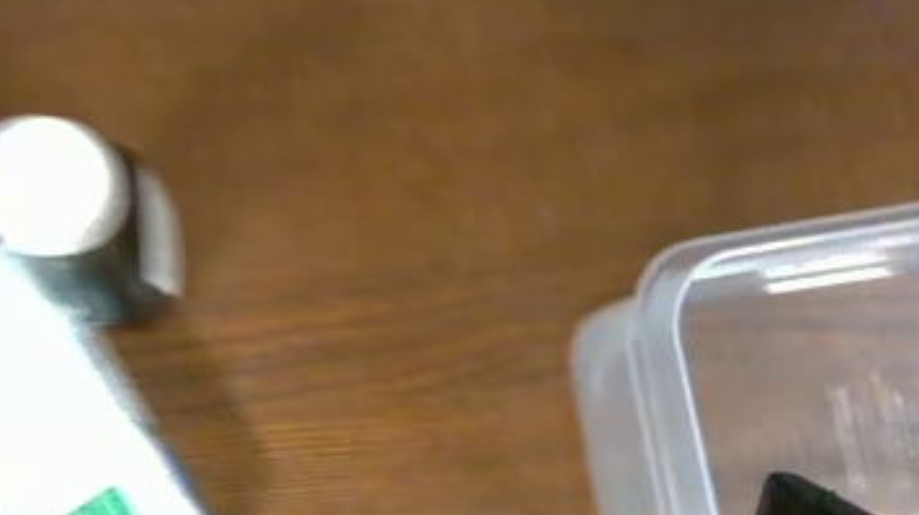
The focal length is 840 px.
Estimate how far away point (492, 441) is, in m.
0.289
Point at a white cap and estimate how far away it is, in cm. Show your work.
Pixel: (45, 171)
Endpoints: (45, 117), (45, 256)
Apparent span = 256 - 117 = 139 px
True span ≈ 3.1 cm
Depth = focal length × true span / apparent span = 840 × 3.1 / 139 = 18.7 cm
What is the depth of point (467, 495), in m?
0.285
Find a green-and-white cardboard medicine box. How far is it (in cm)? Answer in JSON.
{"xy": [21, 384], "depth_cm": 25.2}
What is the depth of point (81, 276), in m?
0.215
